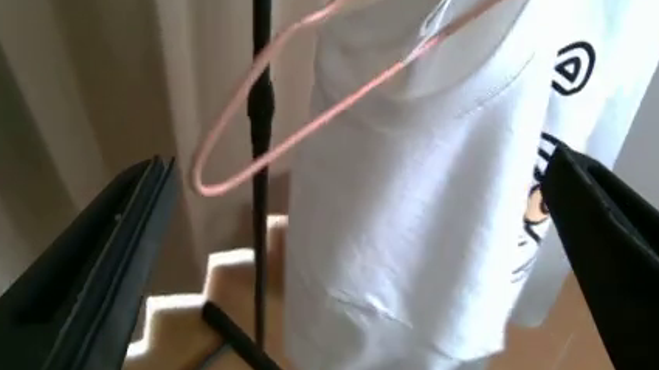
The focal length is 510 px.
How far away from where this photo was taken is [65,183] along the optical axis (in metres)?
0.766

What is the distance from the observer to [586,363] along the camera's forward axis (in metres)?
1.302

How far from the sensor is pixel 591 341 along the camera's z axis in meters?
1.352

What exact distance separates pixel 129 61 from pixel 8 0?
178 millimetres

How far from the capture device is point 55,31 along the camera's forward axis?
0.610 m

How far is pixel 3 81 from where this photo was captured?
0.605 meters

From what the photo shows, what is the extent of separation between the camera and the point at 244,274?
1.387 metres

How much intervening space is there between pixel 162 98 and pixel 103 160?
0.138m

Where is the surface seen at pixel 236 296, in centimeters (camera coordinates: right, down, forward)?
(-25.1, 29.9, 134.2)

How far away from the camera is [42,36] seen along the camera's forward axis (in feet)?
1.983

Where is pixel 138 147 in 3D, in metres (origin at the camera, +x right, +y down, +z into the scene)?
(-0.319, -0.063, 0.831)

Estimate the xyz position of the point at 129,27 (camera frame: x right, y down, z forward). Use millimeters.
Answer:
(-274, -217, 679)

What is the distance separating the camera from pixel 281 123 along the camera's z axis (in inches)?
42.04

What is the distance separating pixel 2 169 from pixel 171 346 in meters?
0.707

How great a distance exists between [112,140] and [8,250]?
246 mm

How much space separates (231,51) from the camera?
0.826m
